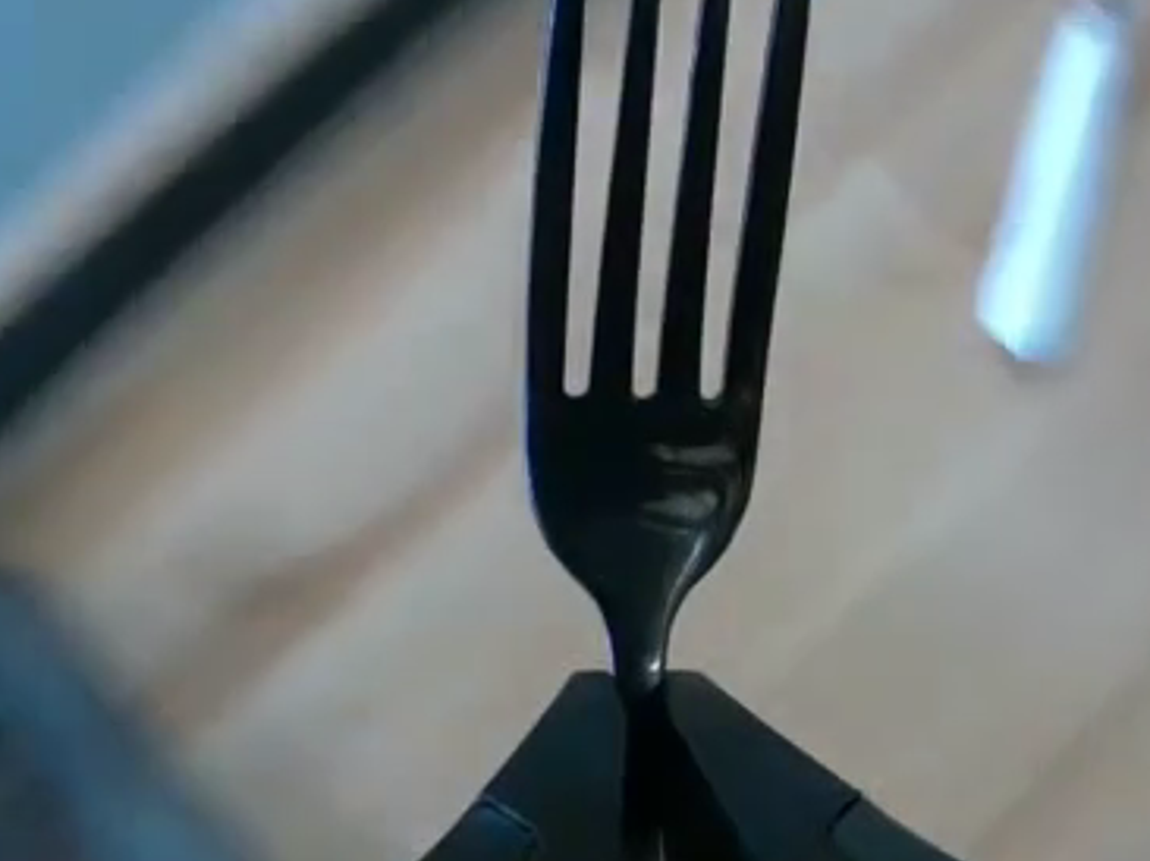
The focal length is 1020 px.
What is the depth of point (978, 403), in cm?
26.4
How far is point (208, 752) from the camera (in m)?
0.271
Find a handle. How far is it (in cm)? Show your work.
Location: (1051, 224)
Edges: (1012, 163), (1107, 185)
Apparent span = sqrt((1107 - 1012)^2 + (185 - 163)^2) = 98 px
Actual span ≈ 2.5 cm
Distance from the camera = focal length * actual span / apparent span = 1020 * 2.5 / 98 = 26.0 cm
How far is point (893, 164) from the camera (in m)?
0.269
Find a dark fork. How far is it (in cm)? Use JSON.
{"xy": [639, 457], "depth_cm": 10.4}
